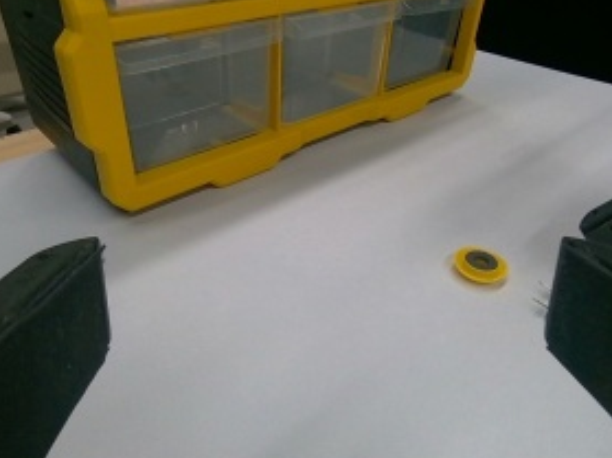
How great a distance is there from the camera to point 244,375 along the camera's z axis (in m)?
0.209

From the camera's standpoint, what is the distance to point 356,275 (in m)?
0.268

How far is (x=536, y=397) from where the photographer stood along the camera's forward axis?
210mm

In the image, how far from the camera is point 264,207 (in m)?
0.320

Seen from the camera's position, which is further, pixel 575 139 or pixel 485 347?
pixel 575 139

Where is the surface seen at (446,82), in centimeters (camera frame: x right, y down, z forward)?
(13.8, -14.6, 48.0)

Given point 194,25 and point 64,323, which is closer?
point 64,323

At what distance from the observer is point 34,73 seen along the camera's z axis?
1.012ft

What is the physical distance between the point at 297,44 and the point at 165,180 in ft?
0.451

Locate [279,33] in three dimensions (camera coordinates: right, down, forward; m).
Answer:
(-0.018, -0.128, 0.312)

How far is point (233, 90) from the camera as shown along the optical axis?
0.322 meters

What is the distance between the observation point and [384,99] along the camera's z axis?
42.9 centimetres

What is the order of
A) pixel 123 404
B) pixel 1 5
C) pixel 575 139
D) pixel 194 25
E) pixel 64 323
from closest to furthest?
1. pixel 64 323
2. pixel 123 404
3. pixel 194 25
4. pixel 1 5
5. pixel 575 139

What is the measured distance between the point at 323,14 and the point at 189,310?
226 millimetres

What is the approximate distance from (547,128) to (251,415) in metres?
0.393

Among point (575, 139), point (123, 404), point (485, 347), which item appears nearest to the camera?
point (123, 404)

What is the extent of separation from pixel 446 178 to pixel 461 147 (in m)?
0.061

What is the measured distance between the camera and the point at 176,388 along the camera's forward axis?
7.91 inches

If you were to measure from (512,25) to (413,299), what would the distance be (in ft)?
2.273

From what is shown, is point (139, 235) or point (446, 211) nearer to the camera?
point (139, 235)

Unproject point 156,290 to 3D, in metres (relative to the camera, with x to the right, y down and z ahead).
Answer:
(-0.080, 0.033, 0.249)

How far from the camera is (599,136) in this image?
44.0 centimetres

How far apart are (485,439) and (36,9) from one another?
31.5 cm
